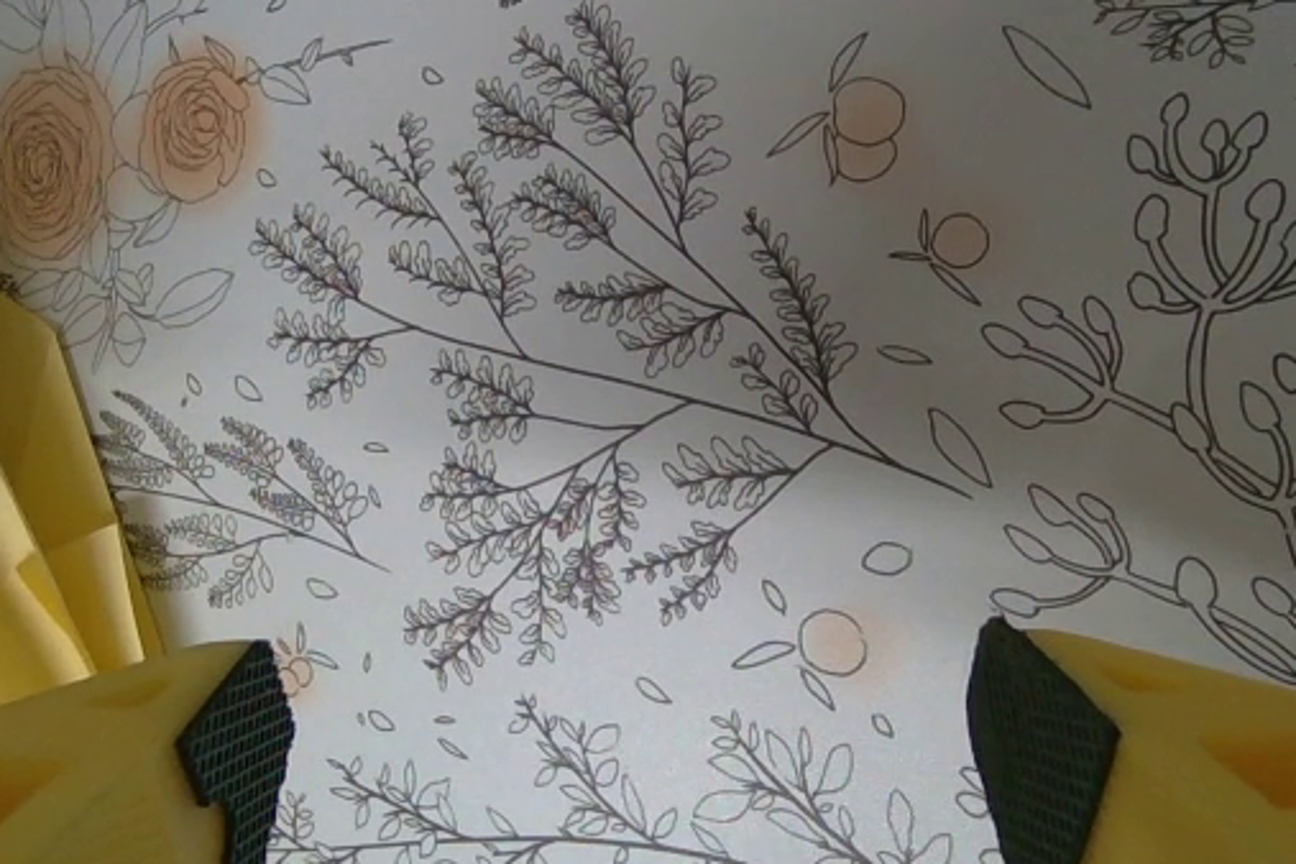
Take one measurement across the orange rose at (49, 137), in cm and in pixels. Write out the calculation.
True span ≈ 3.8 cm
Opposite edges: (49, 67), (49, 259)
Apparent span = 259 − 67 = 192 px
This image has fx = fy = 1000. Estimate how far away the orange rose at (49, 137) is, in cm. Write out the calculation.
Distance = focal length × true span / apparent span = 1000 × 3.8 / 192 = 19.8 cm
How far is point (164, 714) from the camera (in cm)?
7.4
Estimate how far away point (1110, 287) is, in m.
0.117
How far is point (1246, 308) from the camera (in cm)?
11.1
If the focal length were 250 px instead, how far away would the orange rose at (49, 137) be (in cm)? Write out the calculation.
Distance = focal length × true span / apparent span = 250 × 3.8 / 192 = 4.9 cm
